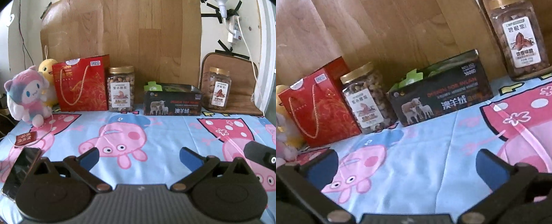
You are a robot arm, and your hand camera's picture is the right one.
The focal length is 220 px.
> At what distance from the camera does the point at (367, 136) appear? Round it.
53 cm
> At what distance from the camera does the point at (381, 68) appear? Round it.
62 cm
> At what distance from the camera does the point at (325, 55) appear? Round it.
64 cm
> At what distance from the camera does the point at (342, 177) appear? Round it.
39 cm
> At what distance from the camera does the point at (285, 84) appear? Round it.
72 cm
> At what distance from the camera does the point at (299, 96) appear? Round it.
55 cm
